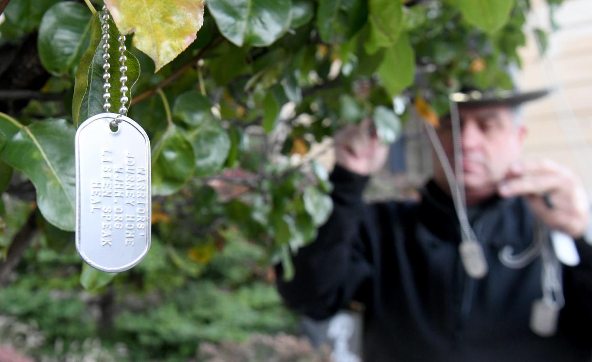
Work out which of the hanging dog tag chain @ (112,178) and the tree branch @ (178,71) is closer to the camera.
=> hanging dog tag chain
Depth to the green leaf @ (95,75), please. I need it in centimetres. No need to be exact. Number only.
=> 27
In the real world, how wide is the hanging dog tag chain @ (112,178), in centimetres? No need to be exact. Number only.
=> 2
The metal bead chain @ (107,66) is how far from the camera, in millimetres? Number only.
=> 269
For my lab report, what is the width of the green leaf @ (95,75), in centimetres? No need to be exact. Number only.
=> 2
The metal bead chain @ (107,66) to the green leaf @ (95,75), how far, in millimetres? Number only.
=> 7
